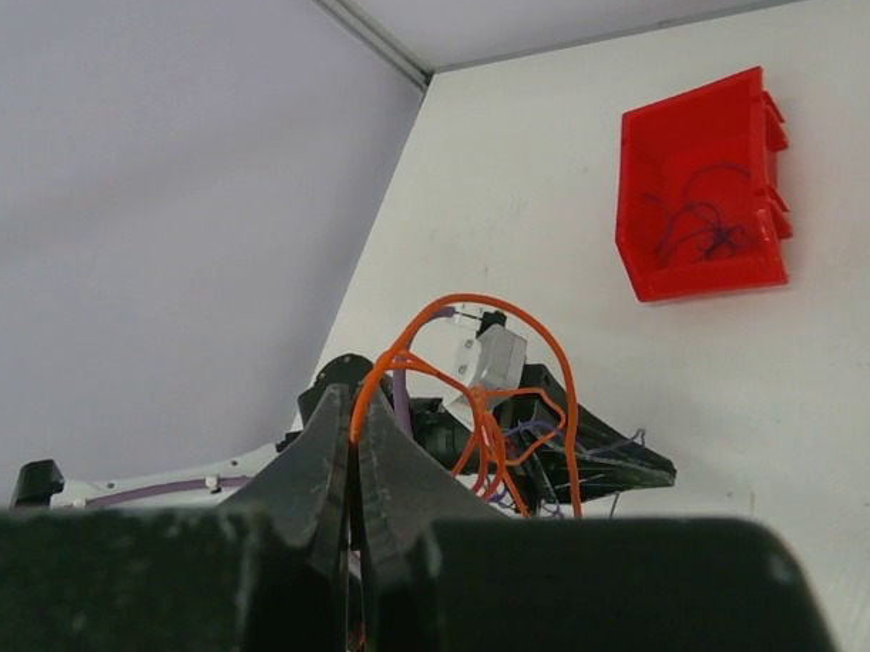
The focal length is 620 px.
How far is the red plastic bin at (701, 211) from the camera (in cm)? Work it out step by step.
Real size ≈ 18.1 cm
Opposite edges: (688, 92), (715, 291)
Size in pixels = √((715 − 688)² + (291 − 92)²) = 201 px
Depth = focal length × real size ÷ size in pixels = 620 × 18.1 ÷ 201 = 55.8 cm
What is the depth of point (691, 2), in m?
0.657
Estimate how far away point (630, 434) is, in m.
0.561
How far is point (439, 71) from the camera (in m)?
0.979
